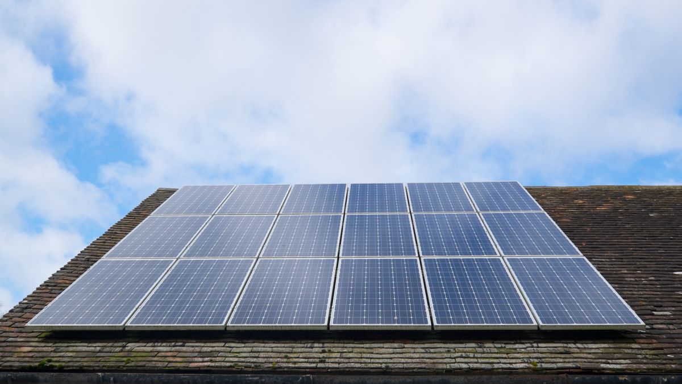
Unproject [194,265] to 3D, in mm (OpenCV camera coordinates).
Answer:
(-2875, 1451, 8797)

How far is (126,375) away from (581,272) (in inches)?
306

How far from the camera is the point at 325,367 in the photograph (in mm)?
6438

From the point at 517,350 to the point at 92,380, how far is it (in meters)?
6.29

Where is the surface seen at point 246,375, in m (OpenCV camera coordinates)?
(-1.35, 2.62, 6.41)

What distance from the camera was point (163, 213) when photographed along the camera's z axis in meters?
11.3

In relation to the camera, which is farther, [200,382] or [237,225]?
[237,225]

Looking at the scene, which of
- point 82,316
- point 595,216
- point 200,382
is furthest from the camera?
point 595,216

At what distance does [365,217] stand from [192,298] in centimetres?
420

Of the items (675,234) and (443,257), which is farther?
(675,234)

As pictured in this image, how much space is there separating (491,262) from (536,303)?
4.10ft

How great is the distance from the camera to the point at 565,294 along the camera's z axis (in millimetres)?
7539

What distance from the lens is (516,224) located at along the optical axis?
9.82 m

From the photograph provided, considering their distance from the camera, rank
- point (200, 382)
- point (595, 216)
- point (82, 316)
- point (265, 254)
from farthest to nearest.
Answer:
point (595, 216) → point (265, 254) → point (82, 316) → point (200, 382)

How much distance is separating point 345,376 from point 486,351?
2.16m

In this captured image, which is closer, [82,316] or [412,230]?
[82,316]

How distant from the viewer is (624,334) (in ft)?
23.2

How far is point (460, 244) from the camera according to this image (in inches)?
352

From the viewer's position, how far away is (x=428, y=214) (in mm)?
10328

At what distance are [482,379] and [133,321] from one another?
5.55 metres

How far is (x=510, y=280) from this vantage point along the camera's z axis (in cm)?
788

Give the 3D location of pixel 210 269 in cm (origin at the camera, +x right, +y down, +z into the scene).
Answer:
(-251, 150, 862)

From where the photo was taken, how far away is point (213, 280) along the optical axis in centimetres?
830
